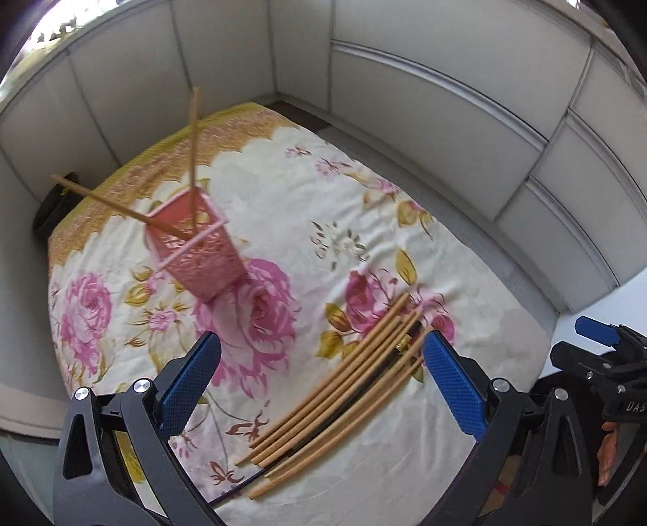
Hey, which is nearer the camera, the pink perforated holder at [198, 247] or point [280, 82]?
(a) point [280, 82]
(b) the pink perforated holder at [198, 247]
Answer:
(b)
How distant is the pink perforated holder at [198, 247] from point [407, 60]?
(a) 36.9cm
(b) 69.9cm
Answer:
(b)
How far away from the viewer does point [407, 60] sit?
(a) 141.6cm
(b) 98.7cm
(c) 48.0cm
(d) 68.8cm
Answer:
(c)
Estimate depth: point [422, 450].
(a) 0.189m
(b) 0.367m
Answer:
(a)
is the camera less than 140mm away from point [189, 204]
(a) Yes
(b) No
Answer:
(b)
